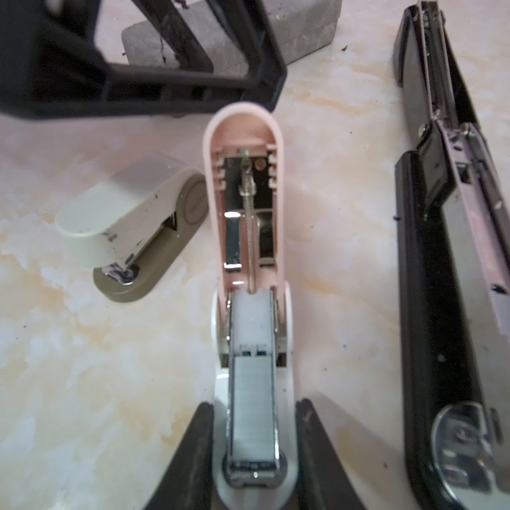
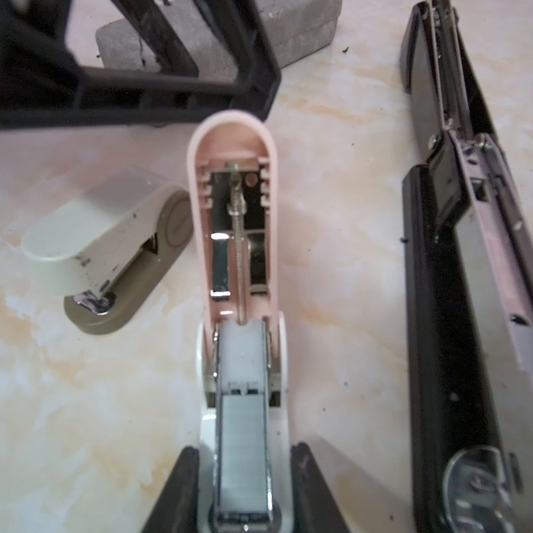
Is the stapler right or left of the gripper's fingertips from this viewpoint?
left
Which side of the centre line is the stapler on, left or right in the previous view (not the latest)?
left
